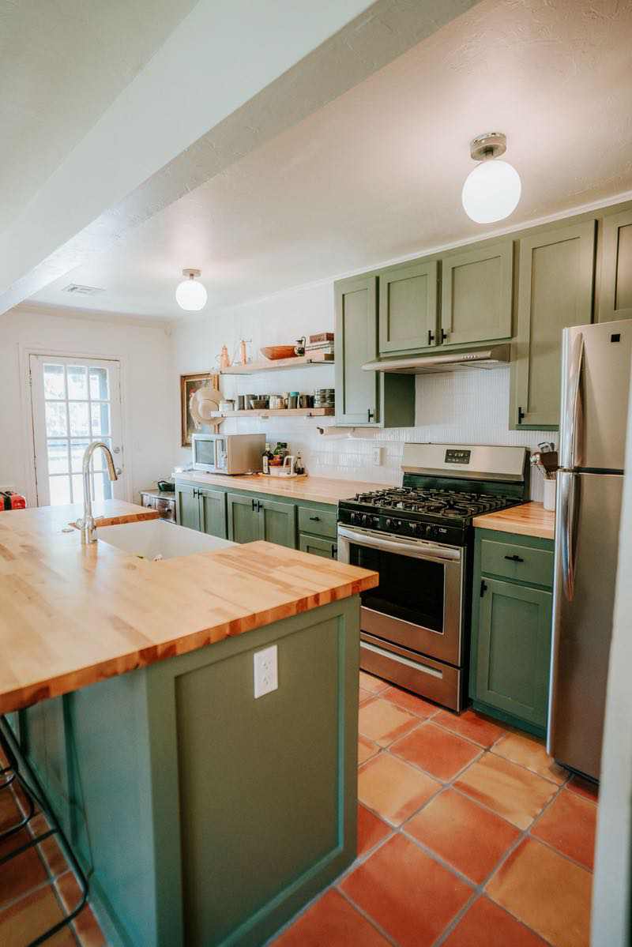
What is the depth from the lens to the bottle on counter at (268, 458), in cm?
434.0
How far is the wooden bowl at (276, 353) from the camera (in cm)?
396.3
